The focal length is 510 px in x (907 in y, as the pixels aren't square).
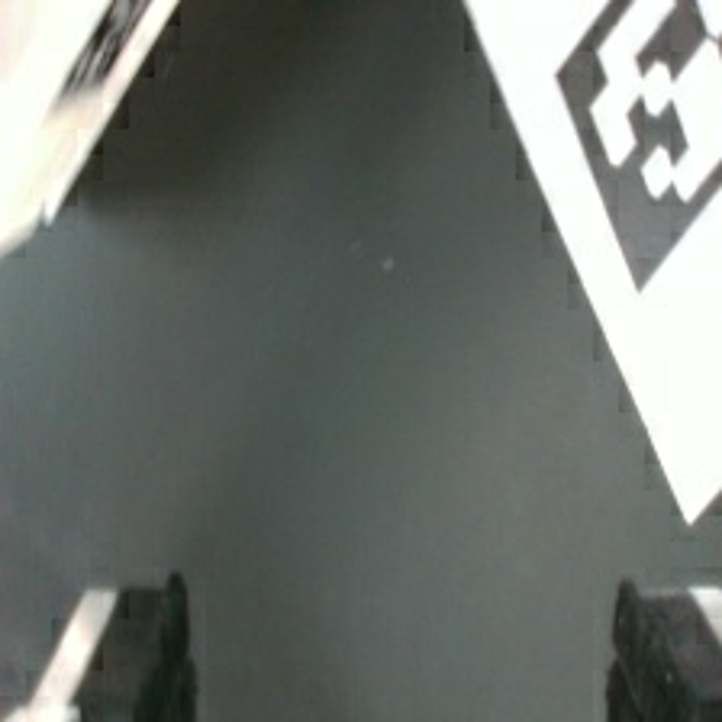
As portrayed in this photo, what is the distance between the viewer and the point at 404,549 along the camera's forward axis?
170 mm

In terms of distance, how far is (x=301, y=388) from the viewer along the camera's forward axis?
158 mm

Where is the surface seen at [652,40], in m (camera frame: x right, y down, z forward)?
(0.078, -0.048, 0.139)

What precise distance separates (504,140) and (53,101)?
110 millimetres

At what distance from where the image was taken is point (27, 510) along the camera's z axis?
0.166 meters

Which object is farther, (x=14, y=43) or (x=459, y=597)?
(x=459, y=597)

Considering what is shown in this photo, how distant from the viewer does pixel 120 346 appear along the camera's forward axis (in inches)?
6.10

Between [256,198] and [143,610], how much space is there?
84 millimetres

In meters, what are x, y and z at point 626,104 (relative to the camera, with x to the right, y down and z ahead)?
(0.072, -0.039, 0.142)

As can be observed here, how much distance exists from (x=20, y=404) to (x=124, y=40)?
0.081 metres

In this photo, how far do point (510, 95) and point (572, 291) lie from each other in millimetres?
39

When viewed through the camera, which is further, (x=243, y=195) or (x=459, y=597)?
(x=459, y=597)

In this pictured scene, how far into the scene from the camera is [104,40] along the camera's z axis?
0.361 ft

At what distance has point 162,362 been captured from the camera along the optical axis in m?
0.156

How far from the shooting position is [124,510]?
16.6 cm

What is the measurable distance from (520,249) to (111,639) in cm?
12.0

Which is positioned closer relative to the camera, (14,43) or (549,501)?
(14,43)

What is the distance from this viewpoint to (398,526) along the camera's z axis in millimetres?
168

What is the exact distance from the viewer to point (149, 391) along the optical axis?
0.518 feet

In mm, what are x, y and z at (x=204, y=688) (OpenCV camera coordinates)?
(-57, 66, 180)

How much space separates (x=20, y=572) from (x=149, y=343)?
2.67 inches
